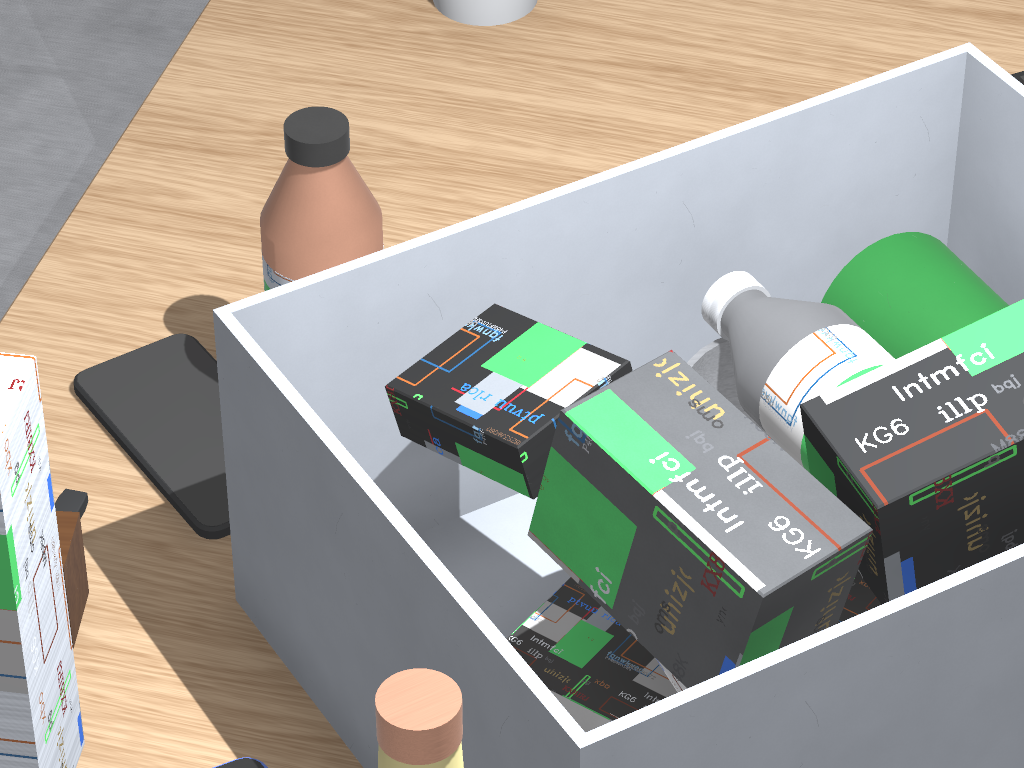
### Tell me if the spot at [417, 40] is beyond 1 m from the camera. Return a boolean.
True

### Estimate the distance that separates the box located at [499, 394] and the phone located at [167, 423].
Approx. 0.27 m.

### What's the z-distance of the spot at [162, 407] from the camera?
Approx. 1.58 m.

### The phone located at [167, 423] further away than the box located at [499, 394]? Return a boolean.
True

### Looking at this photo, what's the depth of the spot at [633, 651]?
Approx. 1.41 m.

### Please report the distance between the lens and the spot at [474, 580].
Approx. 1.49 m.

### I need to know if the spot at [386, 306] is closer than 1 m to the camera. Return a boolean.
False

